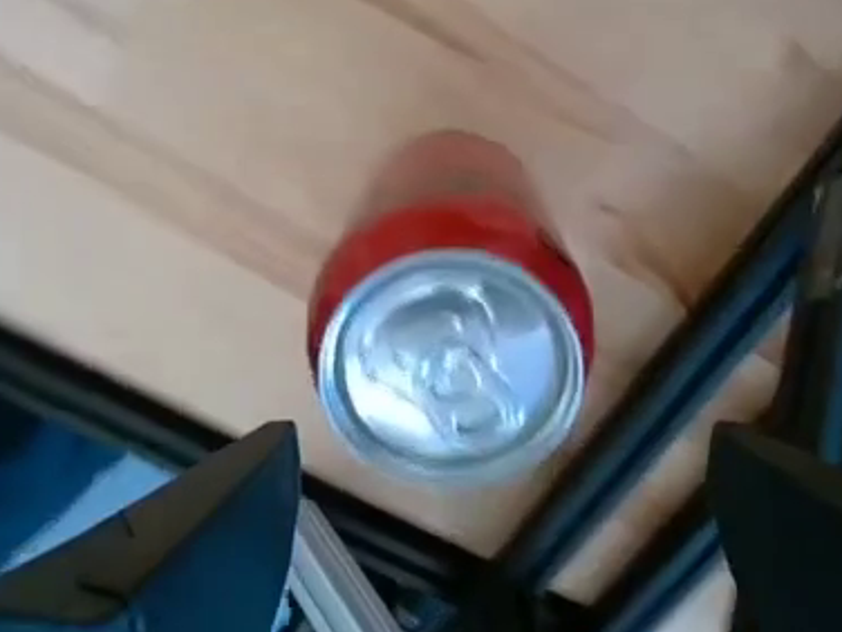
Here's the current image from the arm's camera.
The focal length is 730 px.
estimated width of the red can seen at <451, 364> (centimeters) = 6
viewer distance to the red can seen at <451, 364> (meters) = 0.16
